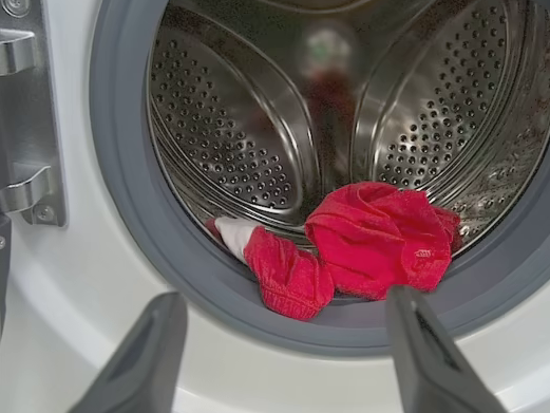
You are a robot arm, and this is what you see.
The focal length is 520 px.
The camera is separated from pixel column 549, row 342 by 14.4in.
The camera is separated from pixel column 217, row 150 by 24.6in.
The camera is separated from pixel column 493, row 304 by 13.8in.
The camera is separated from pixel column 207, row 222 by 16.0in.
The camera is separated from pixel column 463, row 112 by 23.6in.
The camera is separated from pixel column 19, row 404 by 14.3in.
